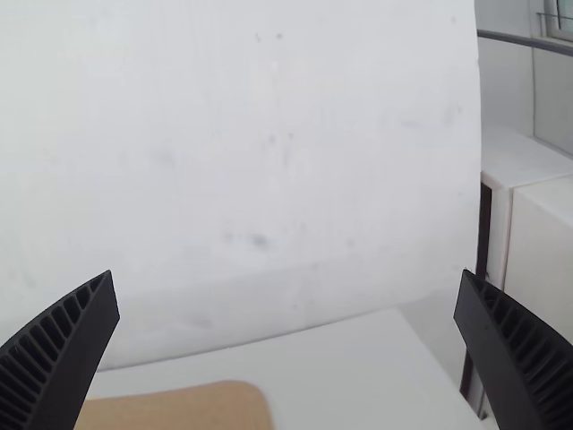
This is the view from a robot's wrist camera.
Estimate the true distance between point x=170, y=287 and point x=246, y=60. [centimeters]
36.7 centimeters
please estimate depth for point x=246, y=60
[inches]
25.1 inches
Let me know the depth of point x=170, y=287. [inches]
29.8 inches
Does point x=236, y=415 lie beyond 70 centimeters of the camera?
No
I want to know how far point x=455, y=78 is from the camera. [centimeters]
71.8 centimeters
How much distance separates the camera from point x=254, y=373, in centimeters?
49.9 centimeters
